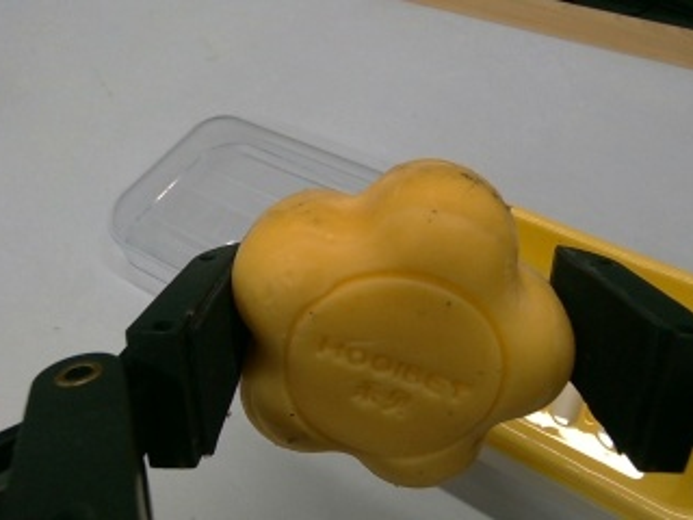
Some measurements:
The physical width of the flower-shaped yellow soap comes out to 0.05 m.
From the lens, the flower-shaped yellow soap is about 0.07 m away.
